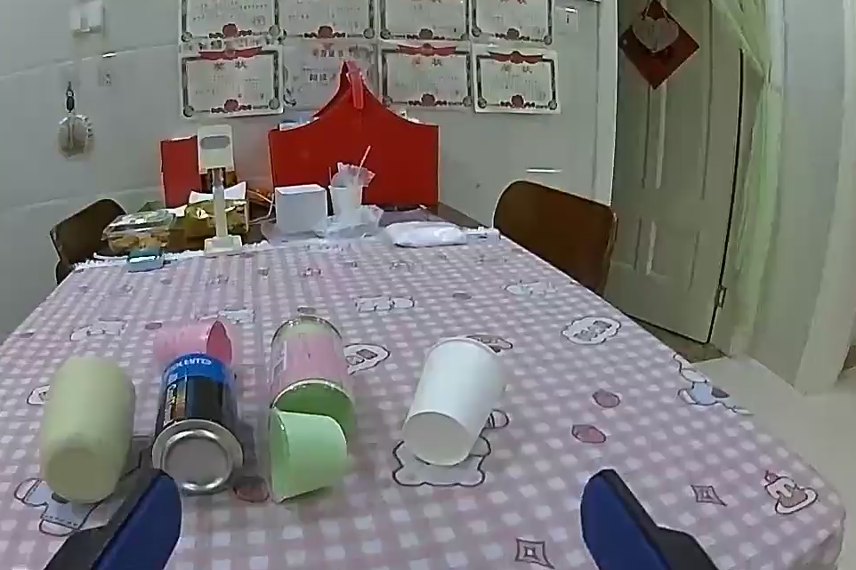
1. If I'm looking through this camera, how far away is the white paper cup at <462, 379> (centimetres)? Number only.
40.8
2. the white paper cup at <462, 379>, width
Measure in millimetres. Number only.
57
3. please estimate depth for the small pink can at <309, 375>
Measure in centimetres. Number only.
40.0
